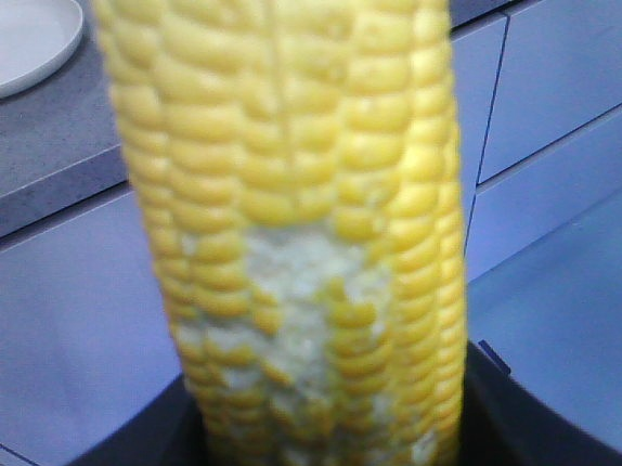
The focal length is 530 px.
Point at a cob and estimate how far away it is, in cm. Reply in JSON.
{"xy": [287, 127], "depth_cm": 6.8}
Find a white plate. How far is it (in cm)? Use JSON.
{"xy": [39, 29], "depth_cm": 56.5}
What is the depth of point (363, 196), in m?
0.072
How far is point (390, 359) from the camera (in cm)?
8.1
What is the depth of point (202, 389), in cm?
8.6
